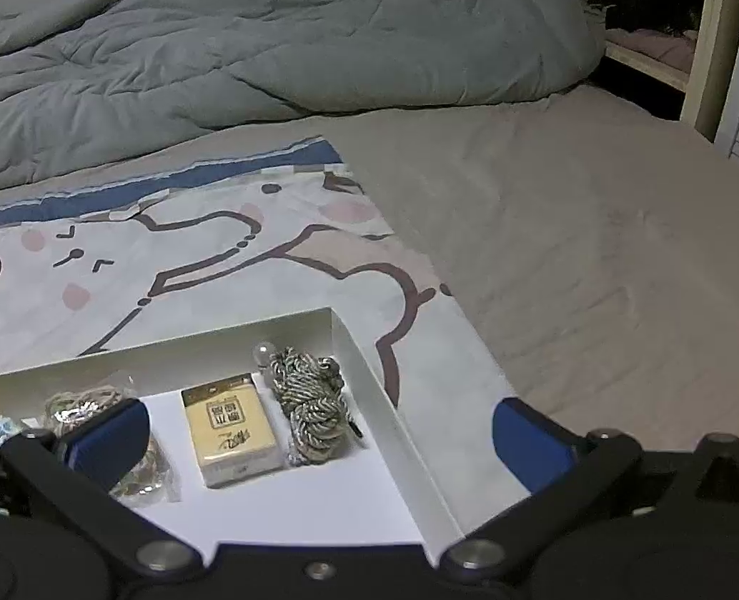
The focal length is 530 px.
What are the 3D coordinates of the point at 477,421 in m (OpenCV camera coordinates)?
(0.078, 0.087, 0.368)

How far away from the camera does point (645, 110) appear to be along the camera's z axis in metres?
0.971

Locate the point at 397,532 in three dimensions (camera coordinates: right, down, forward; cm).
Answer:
(2.0, 14.6, 31.3)

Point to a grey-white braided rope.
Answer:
(314, 404)

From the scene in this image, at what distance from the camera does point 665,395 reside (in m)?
0.418

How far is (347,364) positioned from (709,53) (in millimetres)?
860

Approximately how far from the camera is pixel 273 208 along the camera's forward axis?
0.591m

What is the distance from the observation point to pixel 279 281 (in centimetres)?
49.6

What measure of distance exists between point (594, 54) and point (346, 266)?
83.0cm

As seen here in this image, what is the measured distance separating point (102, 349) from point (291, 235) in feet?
0.751

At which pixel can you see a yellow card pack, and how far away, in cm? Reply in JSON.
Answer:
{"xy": [232, 431], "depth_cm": 33.5}

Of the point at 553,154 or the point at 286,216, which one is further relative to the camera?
the point at 553,154

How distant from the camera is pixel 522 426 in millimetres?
116

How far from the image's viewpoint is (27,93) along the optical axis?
69.6 cm

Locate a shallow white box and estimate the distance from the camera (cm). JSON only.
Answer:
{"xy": [326, 503], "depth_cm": 32.6}

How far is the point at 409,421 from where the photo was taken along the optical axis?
1.248ft

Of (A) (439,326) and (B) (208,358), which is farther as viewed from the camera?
(A) (439,326)

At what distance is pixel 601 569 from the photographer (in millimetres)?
52

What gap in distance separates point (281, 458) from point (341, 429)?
0.146 feet

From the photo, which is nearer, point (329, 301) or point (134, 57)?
point (329, 301)
